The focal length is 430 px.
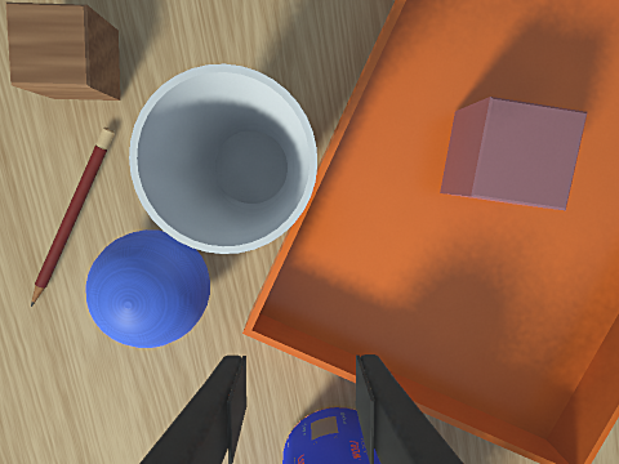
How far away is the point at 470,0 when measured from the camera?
0.846 ft

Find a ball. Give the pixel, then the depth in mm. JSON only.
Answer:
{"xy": [147, 289], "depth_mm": 212}

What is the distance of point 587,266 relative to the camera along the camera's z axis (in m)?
0.281

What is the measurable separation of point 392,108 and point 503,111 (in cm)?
6.9

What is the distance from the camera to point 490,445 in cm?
29.9

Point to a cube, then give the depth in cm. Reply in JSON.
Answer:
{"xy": [513, 152], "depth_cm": 21.9}

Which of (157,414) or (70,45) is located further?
(157,414)

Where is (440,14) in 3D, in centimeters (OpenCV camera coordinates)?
(7.9, -13.1, 25.8)

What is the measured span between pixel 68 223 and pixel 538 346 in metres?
0.315

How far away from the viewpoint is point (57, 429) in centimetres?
28.8

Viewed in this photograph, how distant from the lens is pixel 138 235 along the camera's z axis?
23.0 cm

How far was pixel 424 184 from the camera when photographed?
10.68 inches

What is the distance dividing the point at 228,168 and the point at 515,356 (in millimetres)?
226

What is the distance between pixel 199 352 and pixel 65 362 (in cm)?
8.9

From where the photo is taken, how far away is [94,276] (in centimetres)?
21.8

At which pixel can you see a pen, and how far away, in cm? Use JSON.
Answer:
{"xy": [72, 212], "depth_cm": 26.3}

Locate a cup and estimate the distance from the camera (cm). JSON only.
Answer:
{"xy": [223, 159], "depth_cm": 26.5}

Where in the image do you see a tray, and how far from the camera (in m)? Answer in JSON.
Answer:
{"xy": [503, 277], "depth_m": 0.280}

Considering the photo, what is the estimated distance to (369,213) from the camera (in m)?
0.273

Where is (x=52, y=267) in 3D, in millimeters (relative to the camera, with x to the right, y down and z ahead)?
(-163, 22, 269)
